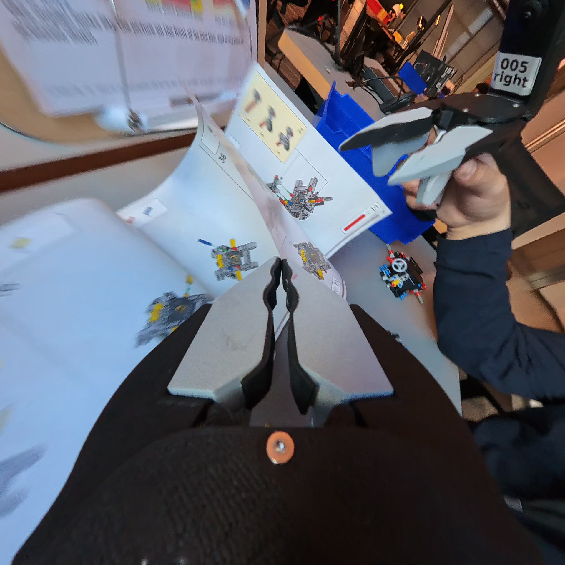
lens-to-spot at (118, 523) distance	4.0 cm
the spot at (392, 101) / the spot at (326, 87) distance	32.0 cm
which farther the spot at (71, 18) or the spot at (403, 6)	the spot at (403, 6)
measured depth of the spot at (536, 141)	422.6 cm
sensor-to-spot at (392, 101) distance	76.2 cm
sensor-to-spot at (397, 365) distance	7.1 cm
the spot at (326, 87) range from camera	58.3 cm
